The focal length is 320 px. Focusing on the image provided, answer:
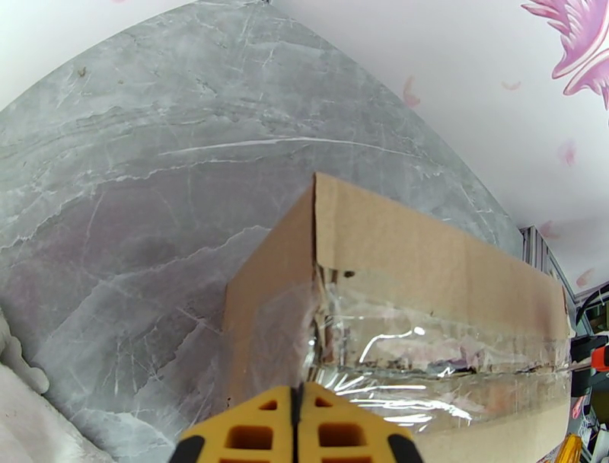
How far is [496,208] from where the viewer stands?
477 mm

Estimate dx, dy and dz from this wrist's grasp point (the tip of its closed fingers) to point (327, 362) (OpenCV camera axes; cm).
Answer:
(0.7, -1.0, 0.3)

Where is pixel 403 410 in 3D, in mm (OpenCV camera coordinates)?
(39, 63, 100)

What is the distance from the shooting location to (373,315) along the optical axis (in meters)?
0.104

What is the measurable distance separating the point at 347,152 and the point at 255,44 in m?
0.204

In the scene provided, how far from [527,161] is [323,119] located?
1.357 feet

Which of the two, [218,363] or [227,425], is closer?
[227,425]

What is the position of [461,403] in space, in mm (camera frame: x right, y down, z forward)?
(71, 71, 110)

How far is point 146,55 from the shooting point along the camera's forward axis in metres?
0.302

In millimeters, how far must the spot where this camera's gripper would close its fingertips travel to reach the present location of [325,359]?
13

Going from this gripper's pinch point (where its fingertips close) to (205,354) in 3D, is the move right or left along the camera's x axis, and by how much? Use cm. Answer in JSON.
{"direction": "left", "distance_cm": 7.2}

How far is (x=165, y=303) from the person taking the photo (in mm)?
227

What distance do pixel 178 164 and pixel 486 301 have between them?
262mm

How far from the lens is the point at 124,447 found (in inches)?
6.68

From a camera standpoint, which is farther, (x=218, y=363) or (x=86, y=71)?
(x=86, y=71)

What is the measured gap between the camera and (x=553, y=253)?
1.796ft

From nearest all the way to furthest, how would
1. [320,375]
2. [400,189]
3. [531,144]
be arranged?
[320,375], [400,189], [531,144]

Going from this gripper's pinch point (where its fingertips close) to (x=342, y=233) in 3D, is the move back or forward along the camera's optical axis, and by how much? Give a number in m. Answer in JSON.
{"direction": "forward", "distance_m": 0.021}

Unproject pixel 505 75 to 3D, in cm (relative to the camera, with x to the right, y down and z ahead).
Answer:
(34.9, -27.4, 39.1)

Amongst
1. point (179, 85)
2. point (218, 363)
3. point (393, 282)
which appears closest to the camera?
point (393, 282)

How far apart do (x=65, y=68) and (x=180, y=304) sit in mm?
309

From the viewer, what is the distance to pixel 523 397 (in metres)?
0.127

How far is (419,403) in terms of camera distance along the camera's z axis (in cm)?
10.3

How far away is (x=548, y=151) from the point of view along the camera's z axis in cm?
42.7

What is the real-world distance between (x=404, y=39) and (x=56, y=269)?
58.3 centimetres

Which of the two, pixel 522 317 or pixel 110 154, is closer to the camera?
pixel 522 317

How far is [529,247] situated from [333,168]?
0.472 meters
